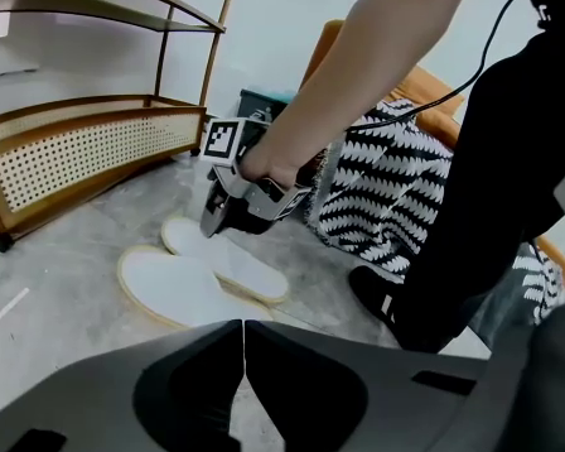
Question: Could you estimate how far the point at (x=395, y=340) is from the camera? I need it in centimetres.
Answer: 37.0 cm.

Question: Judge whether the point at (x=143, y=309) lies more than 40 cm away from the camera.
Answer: No.

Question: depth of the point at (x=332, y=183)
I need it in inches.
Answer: 18.4 in.

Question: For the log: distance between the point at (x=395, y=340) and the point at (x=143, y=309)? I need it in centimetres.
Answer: 49.6 cm.

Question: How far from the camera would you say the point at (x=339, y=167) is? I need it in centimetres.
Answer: 44.5 cm.

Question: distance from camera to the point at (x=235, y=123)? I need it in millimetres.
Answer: 210 mm.

